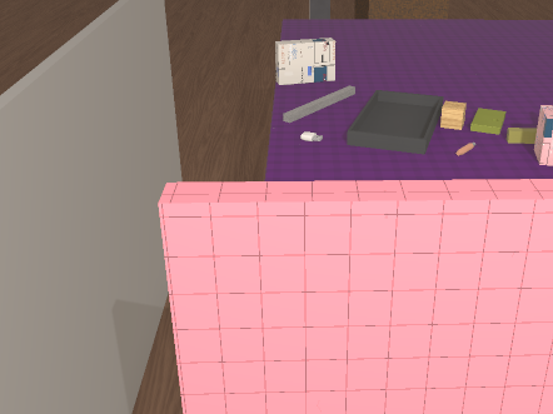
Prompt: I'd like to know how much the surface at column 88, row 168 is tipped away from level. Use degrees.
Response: roughly 90 degrees

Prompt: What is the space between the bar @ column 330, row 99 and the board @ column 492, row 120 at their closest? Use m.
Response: roughly 0.226 metres

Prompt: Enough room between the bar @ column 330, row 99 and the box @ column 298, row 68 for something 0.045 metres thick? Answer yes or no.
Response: yes

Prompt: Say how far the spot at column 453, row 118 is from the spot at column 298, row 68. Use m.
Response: roughly 0.338 metres

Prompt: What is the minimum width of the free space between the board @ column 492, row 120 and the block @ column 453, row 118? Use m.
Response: roughly 0.014 metres

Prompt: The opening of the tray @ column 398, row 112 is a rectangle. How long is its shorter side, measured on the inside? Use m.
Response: roughly 0.108 metres

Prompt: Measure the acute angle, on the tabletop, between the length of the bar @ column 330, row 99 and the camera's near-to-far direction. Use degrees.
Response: roughly 42 degrees

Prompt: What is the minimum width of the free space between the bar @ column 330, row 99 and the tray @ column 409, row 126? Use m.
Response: roughly 0.054 metres

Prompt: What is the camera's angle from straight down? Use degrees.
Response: roughly 61 degrees

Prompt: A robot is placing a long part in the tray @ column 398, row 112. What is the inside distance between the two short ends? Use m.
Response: roughly 0.191 metres

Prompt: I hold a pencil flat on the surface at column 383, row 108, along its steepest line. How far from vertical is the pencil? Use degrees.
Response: roughly 89 degrees

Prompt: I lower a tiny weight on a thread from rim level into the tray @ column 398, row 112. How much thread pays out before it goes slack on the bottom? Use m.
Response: roughly 0.019 metres

